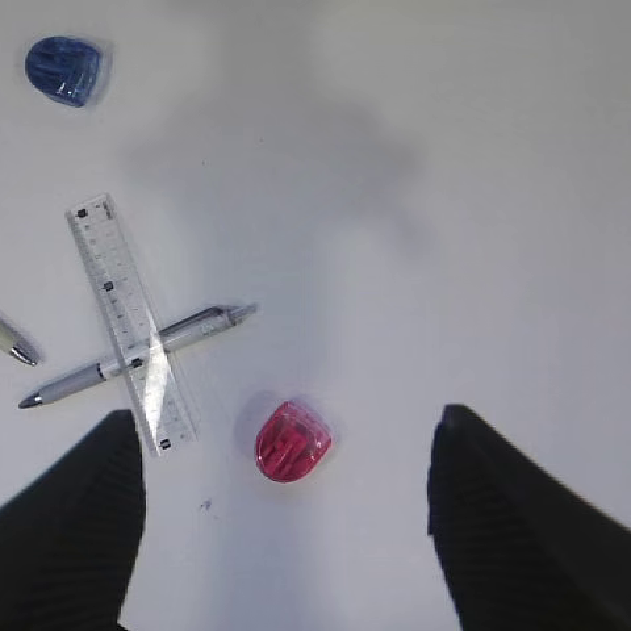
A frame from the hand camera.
### Relative to the gripper, how far over to the left or right is the grey pen located at (x=210, y=321)?
Left: 3.7 centimetres.

### left/right + up/down from the gripper axis to the red pencil sharpener located at (x=295, y=439)
Right: 1.1 centimetres, down: 15.5 centimetres.

### Sideways adjustment for the ruler located at (x=161, y=410)?
Left: 6.8 centimetres.

### How far is the ruler located at (x=161, y=410) beyond where the jaws currently end, along the gripper axis?
22.3 centimetres.

